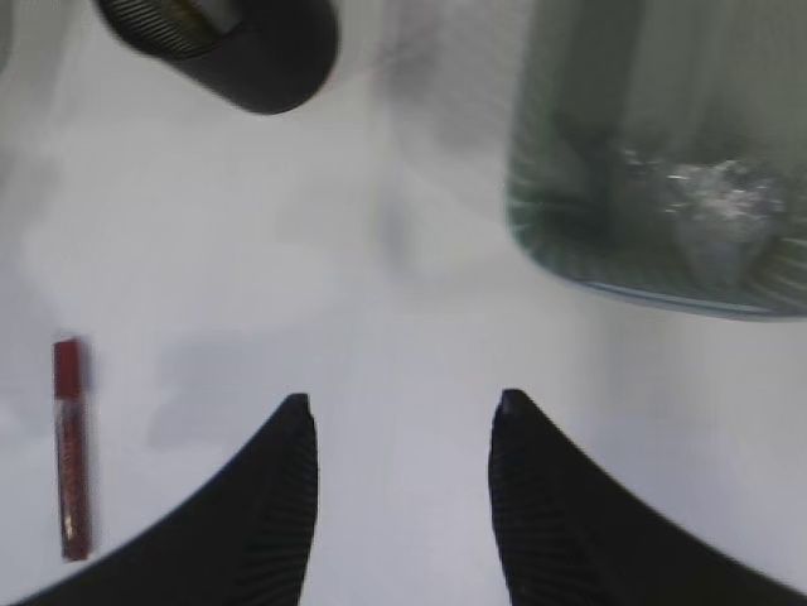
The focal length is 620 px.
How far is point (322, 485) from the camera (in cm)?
35.2
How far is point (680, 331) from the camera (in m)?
0.316
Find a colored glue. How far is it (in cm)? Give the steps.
Location: (71, 447)
Endpoints: (69, 339), (76, 561)
Apparent span = √((76 − 69)² + (561 − 339)²) = 222 px
Actual span ≈ 13.2 cm
Distance = focal length × actual span / apparent span = 620 × 13.2 / 222 = 36.9 cm
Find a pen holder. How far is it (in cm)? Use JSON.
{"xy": [254, 43], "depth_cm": 26.9}
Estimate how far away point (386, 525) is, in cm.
34.7
